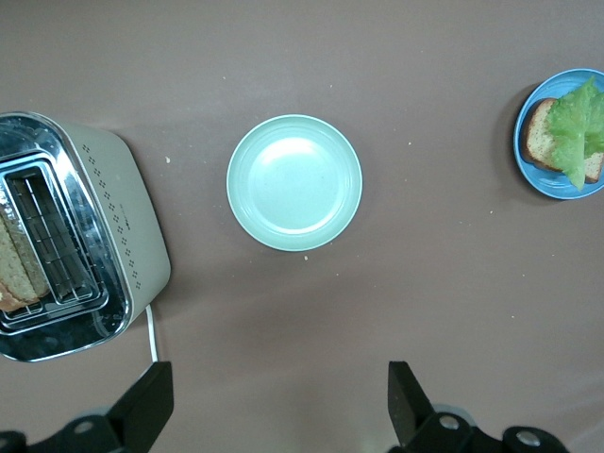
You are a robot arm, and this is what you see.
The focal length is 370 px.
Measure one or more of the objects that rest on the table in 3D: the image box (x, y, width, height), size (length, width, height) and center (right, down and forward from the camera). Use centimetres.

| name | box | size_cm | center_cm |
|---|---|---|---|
| blue plate | [226, 115, 136, 136] | [19.4, 19.2, 2.0] | [-1.1, -6.3, 54.8] |

